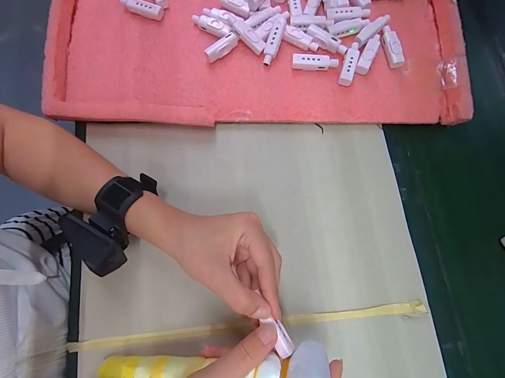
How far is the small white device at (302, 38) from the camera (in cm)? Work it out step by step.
Endpoints: (284, 31), (318, 48)
Actual span ~ 4.8 cm
Span in pixels = sqrt((318 - 284)**2 + (48 - 31)**2) = 38 px
Focal length ~ 250 px
Depth = focal length * actual span / span in pixels = 250 * 4.8 / 38 = 31.6 cm
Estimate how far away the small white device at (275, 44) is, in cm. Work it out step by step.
Endpoints: (282, 17), (265, 65)
Actual span ~ 6.4 cm
Span in pixels = sqrt((282 - 265)**2 + (65 - 17)**2) = 51 px
Depth = focal length * actual span / span in pixels = 250 * 6.4 / 51 = 31.4 cm
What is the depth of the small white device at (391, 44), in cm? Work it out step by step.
Endpoints: (386, 25), (398, 67)
Actual span ~ 5.6 cm
Span in pixels = sqrt((398 - 386)**2 + (67 - 25)**2) = 44 px
Depth = focal length * actual span / span in pixels = 250 * 5.6 / 44 = 31.8 cm
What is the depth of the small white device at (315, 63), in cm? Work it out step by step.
Endpoints: (291, 61), (338, 64)
Actual span ~ 5.8 cm
Span in pixels = sqrt((338 - 291)**2 + (64 - 61)**2) = 47 px
Depth = focal length * actual span / span in pixels = 250 * 5.8 / 47 = 30.9 cm
